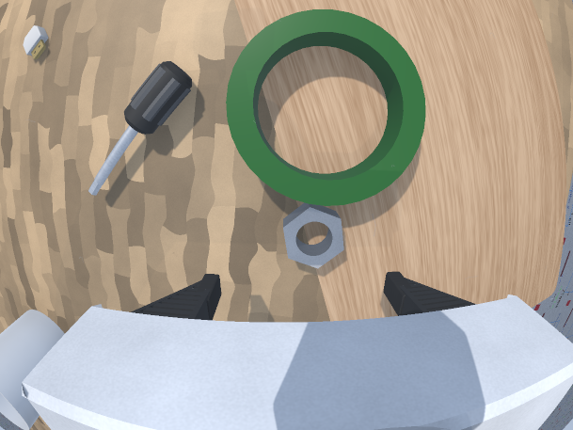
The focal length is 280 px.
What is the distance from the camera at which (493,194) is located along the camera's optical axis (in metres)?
0.165

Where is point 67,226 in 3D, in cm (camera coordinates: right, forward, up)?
(-17.2, 17.5, -0.9)

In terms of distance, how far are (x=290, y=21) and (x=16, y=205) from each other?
26.4 centimetres

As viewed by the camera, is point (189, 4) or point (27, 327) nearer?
point (189, 4)

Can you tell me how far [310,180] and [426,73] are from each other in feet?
0.335

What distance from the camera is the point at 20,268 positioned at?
7.39 inches

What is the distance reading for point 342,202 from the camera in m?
0.142

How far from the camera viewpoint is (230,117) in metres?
0.130

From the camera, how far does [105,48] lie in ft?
0.459

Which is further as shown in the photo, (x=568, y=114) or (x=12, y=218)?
(x=12, y=218)

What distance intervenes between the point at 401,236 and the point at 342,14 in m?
0.137

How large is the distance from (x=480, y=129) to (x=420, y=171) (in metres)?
0.057

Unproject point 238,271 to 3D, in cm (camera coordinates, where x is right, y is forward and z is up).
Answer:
(-3.2, 18.3, -3.7)

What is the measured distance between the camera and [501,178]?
0.530ft

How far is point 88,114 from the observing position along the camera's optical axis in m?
0.152

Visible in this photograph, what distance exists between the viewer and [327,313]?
192 mm
